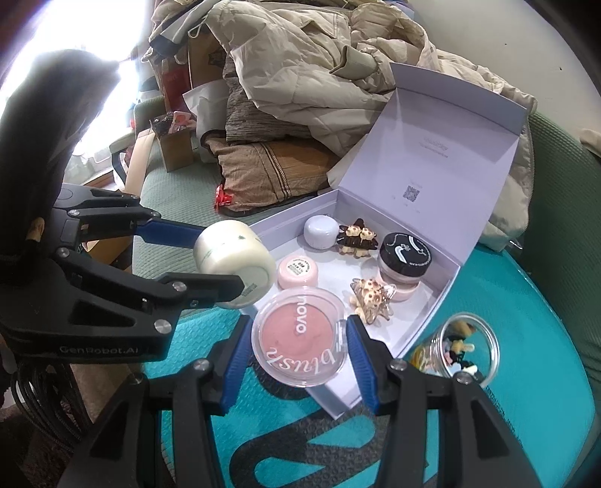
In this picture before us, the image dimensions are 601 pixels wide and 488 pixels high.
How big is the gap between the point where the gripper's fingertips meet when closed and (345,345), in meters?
0.03

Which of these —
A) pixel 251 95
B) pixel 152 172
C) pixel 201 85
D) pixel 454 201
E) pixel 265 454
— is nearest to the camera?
pixel 265 454

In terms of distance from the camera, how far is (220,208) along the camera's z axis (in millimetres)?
416

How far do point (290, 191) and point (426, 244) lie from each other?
0.25 meters

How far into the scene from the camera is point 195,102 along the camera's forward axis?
1.371 feet

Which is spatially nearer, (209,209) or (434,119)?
(434,119)

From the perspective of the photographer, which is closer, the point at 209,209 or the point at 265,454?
the point at 265,454

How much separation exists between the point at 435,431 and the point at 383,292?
17.3cm

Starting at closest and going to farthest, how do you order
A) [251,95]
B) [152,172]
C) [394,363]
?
[394,363] → [251,95] → [152,172]

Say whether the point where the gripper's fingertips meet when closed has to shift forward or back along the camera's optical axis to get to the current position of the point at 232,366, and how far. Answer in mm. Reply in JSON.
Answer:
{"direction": "back", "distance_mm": 47}

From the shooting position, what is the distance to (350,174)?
0.34 m

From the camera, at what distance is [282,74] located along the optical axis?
0.28 m

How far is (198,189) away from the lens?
469mm

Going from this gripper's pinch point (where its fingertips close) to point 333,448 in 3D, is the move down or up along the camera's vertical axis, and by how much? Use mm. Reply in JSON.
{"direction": "down", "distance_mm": 143}

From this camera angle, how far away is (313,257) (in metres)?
0.32

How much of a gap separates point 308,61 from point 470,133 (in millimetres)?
284

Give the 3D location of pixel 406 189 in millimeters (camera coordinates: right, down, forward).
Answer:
(151, -95, 289)

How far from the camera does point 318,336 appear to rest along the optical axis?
4.70 inches

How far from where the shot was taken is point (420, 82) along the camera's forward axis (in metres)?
0.24

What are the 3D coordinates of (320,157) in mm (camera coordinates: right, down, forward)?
(42, -193, 419)

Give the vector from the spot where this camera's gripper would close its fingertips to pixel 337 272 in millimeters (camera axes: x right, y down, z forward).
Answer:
(50, -16, 175)

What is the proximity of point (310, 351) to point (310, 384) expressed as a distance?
0.02 m

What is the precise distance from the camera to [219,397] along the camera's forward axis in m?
0.07

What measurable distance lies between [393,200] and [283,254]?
174 mm

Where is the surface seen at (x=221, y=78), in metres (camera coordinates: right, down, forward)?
(-0.196, -0.451, 0.429)

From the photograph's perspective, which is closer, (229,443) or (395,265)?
(229,443)

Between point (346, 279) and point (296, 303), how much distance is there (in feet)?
0.58
